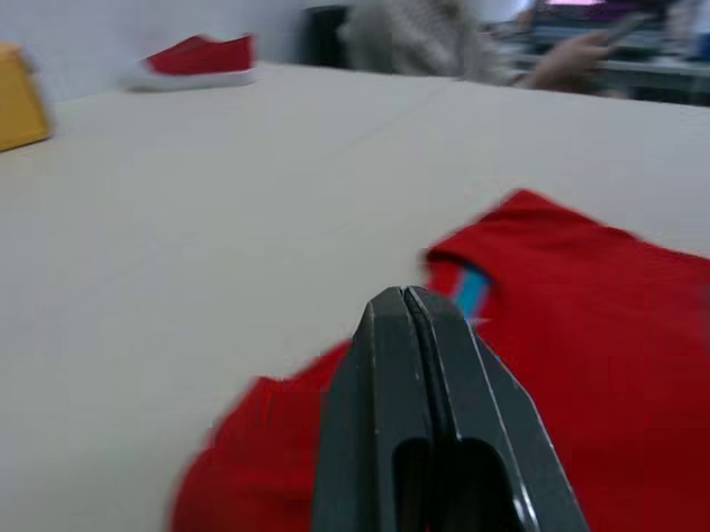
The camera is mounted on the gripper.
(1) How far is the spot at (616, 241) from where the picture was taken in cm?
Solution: 23.2 centimeters
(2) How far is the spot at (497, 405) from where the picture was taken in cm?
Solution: 6.2 centimeters
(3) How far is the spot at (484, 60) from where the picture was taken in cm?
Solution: 82.0 centimeters
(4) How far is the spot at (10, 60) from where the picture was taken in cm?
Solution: 37.1 centimeters
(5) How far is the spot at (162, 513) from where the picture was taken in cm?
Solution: 11.5 centimeters
